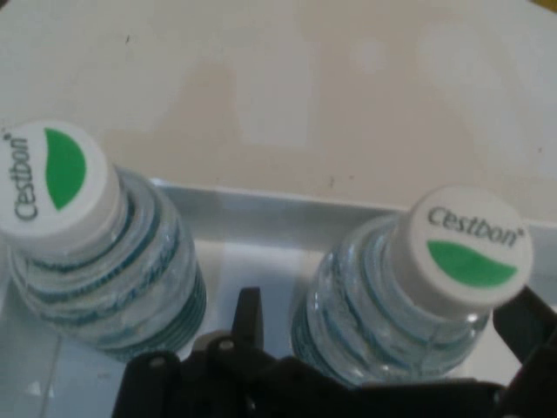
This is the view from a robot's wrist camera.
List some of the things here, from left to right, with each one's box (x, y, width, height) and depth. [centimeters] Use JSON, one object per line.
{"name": "clear plastic water bottle", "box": [0, 120, 206, 241], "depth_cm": 14.1}
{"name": "clear plastic water bottle", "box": [292, 186, 241, 199], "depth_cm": 13.9}

